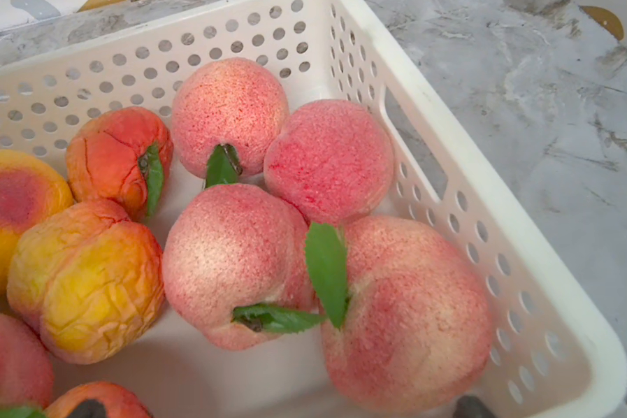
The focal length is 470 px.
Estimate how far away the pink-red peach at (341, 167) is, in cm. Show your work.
Real size ≈ 6.0 cm
Endpoints: (285, 126), (382, 198)
Size in pixels = √((382 - 285)² + (198 - 126)²) = 121 px
Distance from the camera = focal length × real size / size in pixels = 470 × 6.0 / 121 = 23.3 cm
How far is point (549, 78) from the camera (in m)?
0.331
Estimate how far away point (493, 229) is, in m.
0.184
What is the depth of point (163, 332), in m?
0.251
